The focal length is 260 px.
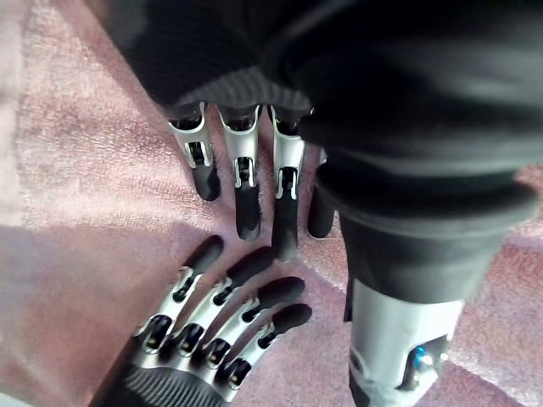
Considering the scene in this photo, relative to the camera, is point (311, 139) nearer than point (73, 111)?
Yes

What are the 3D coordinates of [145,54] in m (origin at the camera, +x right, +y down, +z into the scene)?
(-0.038, -0.045, 0.072)

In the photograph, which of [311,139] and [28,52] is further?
[28,52]

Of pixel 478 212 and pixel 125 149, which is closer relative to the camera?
pixel 478 212

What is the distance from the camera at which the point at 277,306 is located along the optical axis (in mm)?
166

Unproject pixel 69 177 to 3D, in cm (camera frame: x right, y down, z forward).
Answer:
(-13.4, -2.2, 16.3)

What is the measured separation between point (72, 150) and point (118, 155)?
0.030 meters

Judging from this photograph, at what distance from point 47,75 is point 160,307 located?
161 millimetres

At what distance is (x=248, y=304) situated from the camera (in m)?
0.166

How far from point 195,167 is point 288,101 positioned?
76 mm

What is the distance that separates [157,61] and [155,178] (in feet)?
0.348

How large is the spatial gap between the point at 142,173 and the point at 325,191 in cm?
14.4

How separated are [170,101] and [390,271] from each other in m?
0.089

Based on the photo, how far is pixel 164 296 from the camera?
16.0 centimetres

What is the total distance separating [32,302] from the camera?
19.0 cm

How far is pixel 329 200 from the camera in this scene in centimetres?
6.5

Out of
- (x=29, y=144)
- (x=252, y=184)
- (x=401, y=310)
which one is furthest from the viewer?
(x=29, y=144)

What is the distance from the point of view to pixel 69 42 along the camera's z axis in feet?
0.485

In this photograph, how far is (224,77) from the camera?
0.073 metres

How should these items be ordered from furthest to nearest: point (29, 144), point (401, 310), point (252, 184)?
point (29, 144)
point (252, 184)
point (401, 310)

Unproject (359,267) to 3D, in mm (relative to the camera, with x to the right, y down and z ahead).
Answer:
(24, 16, 74)

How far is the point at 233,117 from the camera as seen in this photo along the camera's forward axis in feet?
0.368

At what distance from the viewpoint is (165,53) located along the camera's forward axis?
7.1 cm
